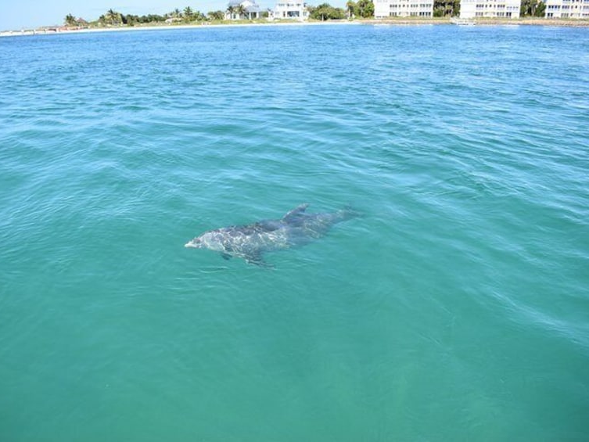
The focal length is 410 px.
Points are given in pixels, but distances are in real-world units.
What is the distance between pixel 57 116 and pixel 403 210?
2513 cm

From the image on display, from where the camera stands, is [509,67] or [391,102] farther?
[509,67]

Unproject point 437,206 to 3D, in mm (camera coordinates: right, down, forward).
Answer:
(5217, -513, 15147)

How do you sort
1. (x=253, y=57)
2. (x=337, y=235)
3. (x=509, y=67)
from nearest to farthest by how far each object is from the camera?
(x=337, y=235), (x=509, y=67), (x=253, y=57)

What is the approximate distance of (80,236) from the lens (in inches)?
532

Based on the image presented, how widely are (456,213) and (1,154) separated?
21764 millimetres

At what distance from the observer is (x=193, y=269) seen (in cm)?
1187

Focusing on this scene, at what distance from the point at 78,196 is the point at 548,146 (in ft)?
72.7

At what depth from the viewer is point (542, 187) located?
16704mm

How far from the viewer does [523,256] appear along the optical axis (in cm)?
1242

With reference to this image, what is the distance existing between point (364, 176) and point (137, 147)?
11.9 m

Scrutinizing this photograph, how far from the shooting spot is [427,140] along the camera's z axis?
21.9 meters

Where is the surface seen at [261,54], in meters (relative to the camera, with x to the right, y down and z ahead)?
(-5.11, -25.85, 63.88)

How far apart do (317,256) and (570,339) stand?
21.3ft

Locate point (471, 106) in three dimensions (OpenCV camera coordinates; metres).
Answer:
(12.37, -8.05, 29.12)

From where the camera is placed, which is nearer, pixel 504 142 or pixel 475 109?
pixel 504 142

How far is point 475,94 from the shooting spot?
32575 mm

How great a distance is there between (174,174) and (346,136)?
388 inches

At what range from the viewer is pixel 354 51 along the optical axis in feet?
215

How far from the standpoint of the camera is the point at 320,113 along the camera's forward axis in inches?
1091

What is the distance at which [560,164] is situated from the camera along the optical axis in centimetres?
1887

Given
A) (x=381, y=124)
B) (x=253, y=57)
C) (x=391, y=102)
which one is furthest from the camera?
(x=253, y=57)

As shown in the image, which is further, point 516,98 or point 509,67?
point 509,67
